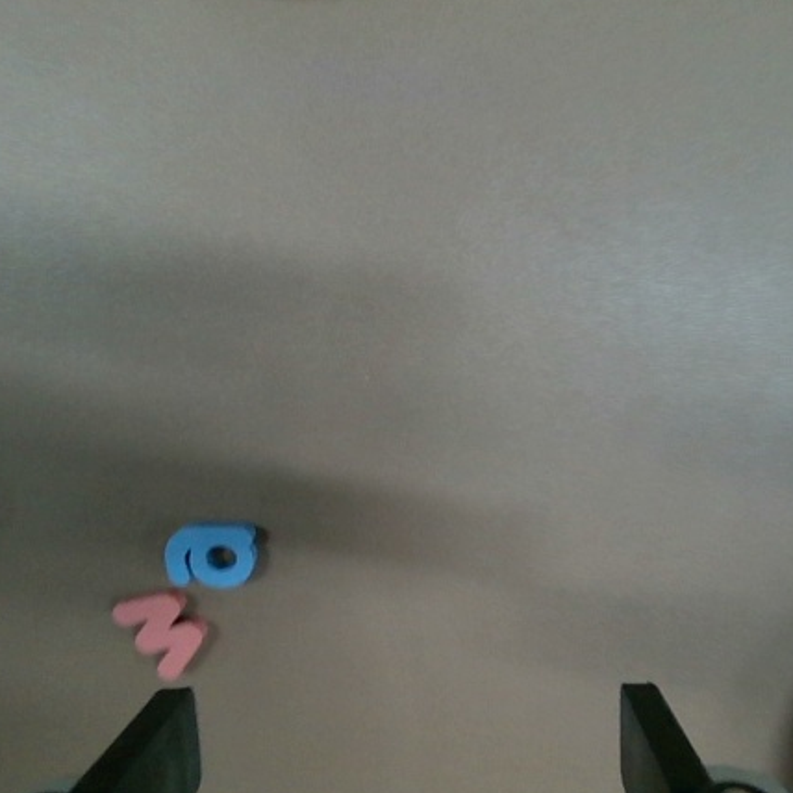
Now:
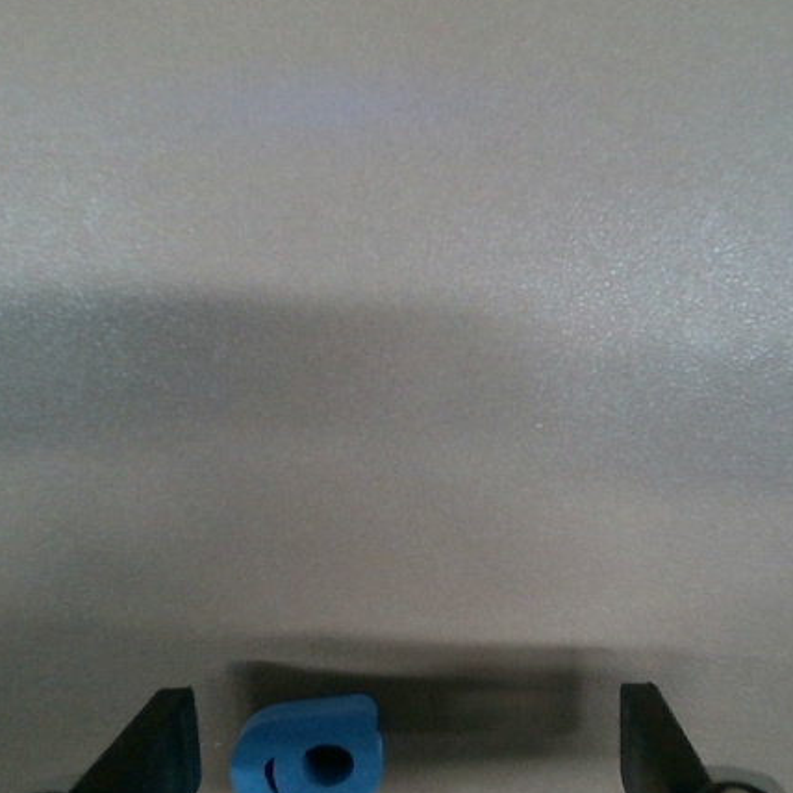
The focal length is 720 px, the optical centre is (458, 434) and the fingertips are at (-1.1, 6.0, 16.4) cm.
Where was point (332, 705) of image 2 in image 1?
[226, 527]
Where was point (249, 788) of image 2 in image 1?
[174, 565]
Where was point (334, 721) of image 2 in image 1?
[227, 535]
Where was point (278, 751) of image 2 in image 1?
[193, 546]
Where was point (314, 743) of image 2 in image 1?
[214, 545]
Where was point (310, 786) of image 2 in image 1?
[210, 570]
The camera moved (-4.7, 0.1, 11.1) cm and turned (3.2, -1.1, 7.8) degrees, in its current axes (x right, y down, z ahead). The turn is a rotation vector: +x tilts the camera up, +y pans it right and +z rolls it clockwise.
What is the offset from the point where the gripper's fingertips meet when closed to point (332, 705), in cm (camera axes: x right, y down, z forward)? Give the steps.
Same point in image 1: (226, 527)
Lens distortion: small
Corrected for the turn = (226, 527) rotated by (-3.2, 1.1, -7.8) degrees = (256, 597)
Shift in y = 597 - 705 = -108 px
Pixels from centre = 597 - 434 = 163 px
Depth = (focal length · move down - pixels from centre · move ahead) / shift = (720 · 0.1 - 163 · 11.1) / (-108) = (72 - 1809.3) / (-108) = -1737.3 / (-108) = 16.1 cm
Right of the camera = (x - centre x) · depth / focal length = (332 - 458) · 16.1 / 720 = -2.8 cm
Down from the camera = (y - centre y) · depth / focal length = (705 - 434) · 16.1 / 720 = 6.1 cm
From the fingertips = (right, down, depth) - fingertips = (-2.8, 6.1, 16.1) - (-1.1, 6.0, 16.4) = (-1.7, 0.1, -0.3) cm
Would closing now pinch that exact spot? yes
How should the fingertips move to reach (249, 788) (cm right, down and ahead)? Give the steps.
Same point in image 1: (174, 565)
Lens distortion: small
Corrected for the turn = (174, 565) rotated by (-3.2, 1.1, -7.8) degrees = (209, 643)
Shift in y = 643 - 788 = -145 px
Pixels from centre = 643 - 434 = 209 px
Depth = (focal length · move down - pixels from centre · move ahead) / shift = (720 · 0.1 - 209 · 11.1) / (-145) = (72 - 2319.9) / (-145) = -2247.9 / (-145) = 15.5 cm
Right of the camera = (x - centre x) · depth / focal length = (249 - 458) · 15.5 / 720 = -4.5 cm
Down from the camera = (y - centre y) · depth / focal length = (788 - 434) · 15.5 / 720 = 7.6 cm
From the fingertips = (right, down, depth) - fingertips = (-4.5, 7.6, 15.5) - (-1.1, 6.0, 16.4) = (-3.4, 1.6, -0.9) cm
Would closing now pinch that exact spot? maybe
